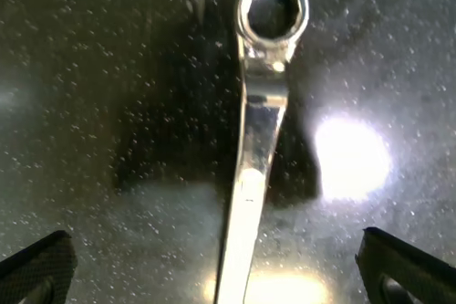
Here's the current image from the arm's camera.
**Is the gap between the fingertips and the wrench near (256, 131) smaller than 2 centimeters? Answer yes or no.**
no

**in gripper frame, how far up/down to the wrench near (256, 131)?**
up by 3.4 centimeters

